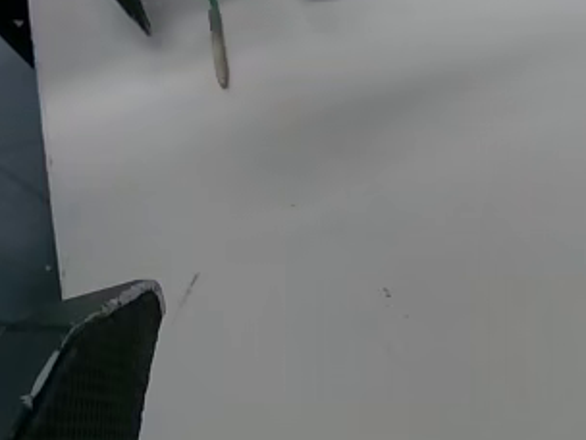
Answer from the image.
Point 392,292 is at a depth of 24.9 centimeters.
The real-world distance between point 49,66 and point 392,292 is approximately 19.5 centimeters.
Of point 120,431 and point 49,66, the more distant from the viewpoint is point 49,66.
